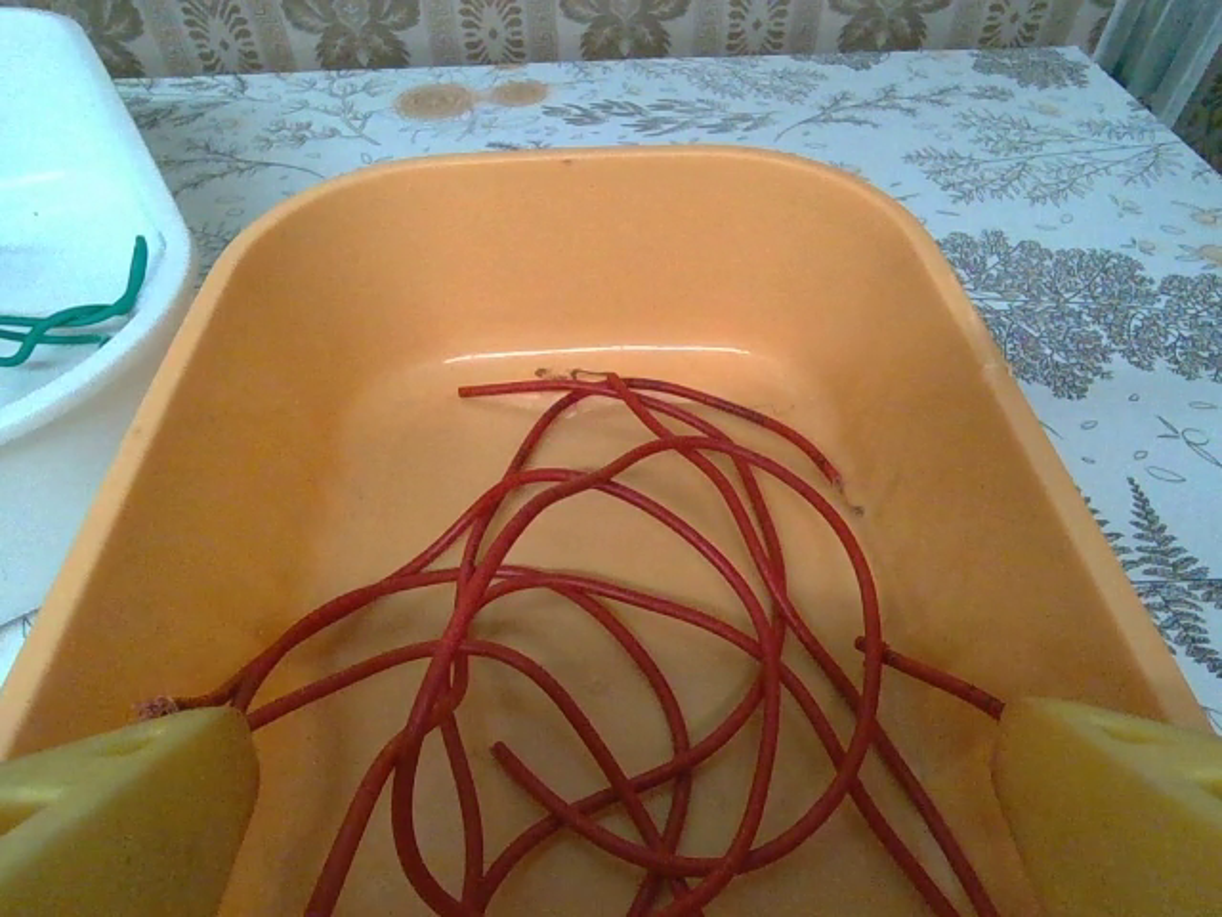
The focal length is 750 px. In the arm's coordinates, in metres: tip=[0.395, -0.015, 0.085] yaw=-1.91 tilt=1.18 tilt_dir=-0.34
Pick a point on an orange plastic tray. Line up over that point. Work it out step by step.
Orange plastic tray: pixel (302, 447)
Spot straight below the gripper: (629, 869)
Gap right in the picture ~ -0.082 m
Gap up in the picture ~ 0.096 m
Picture right, in the arm's axes = (cos(yaw), sin(yaw)) = (cos(-1.91), sin(-1.91)) = (-0.333, -0.943)
Picture up, in the arm's axes = (-sin(yaw), cos(yaw)) = (0.943, -0.333)
Move = gap right * picture right + gap up * picture up = -0.082 * (-0.333, -0.943) + 0.096 * (0.943, -0.333) = (0.118, 0.045) m
New position = tip + move = (0.395, -0.015) + (0.118, 0.045) = (0.513, 0.030) m
Distance to move = sqrt(0.118**2 + 0.045**2) = 0.126 m
Lined up to begin with (within 0.02 m)? 0.126 >= 0.02, so no
